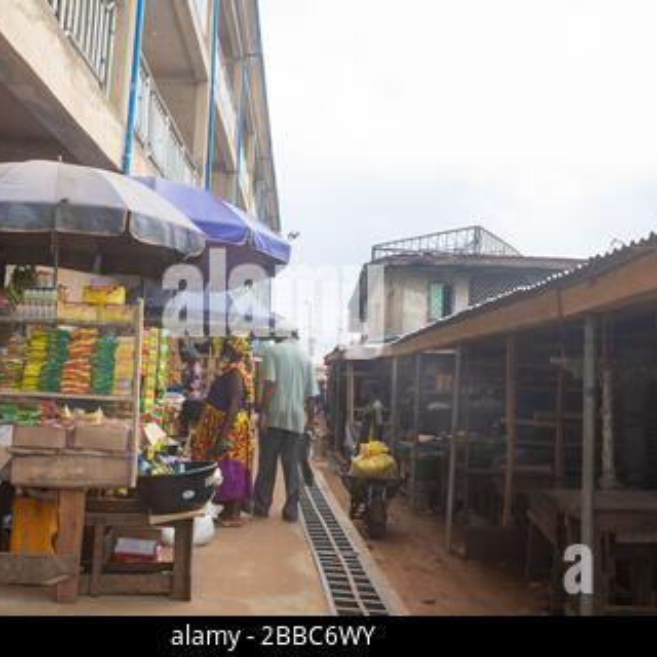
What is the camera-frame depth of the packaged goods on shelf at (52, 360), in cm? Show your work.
Edges: (61, 328), (49, 392)
Actual span parallel to the image plane ≈ 39.4 cm
Span in pixels = sqrt((61 - 49)^2 + (392 - 328)^2) = 65 px
Focal length ≈ 730 px
Depth = focal length * actual span / span in pixels = 730 * 39.4 / 65 = 442.5 cm
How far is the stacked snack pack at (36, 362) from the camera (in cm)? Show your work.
Edges: (40, 326), (30, 391)
Actual span parallel to the image plane ≈ 40.2 cm
Span in pixels = sqrt((40 - 30)^2 + (391 - 326)^2) = 66 px
Depth = focal length * actual span / span in pixels = 730 * 40.2 / 66 = 444.6 cm
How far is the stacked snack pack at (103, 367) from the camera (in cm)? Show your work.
Edges: (106, 333), (100, 394)
Actual span parallel to the image plane ≈ 37.3 cm
Span in pixels = sqrt((106 - 100)^2 + (394 - 333)^2) = 61 px
Depth = focal length * actual span / span in pixels = 730 * 37.3 / 61 = 446.4 cm
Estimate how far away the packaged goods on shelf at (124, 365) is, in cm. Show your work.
Edges: (125, 336), (122, 395)
Actual span parallel to the image plane ≈ 35.7 cm
Span in pixels = sqrt((125 - 122)^2 + (395 - 336)^2) = 59 px
Depth = focal length * actual span / span in pixels = 730 * 35.7 / 59 = 441.7 cm
